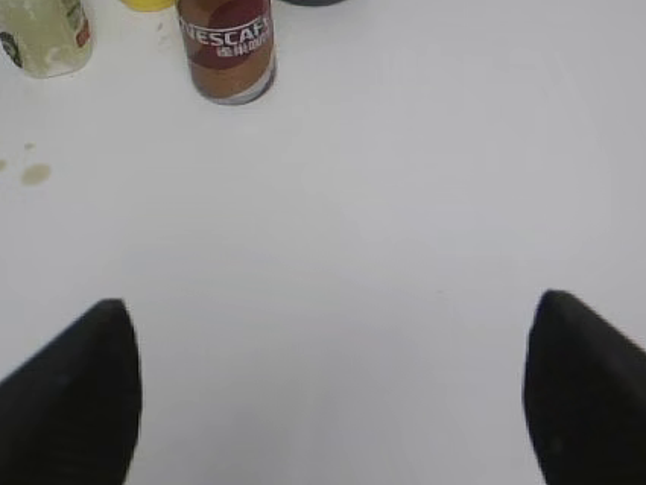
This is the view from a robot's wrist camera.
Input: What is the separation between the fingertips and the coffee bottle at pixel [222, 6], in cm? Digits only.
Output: 33.2
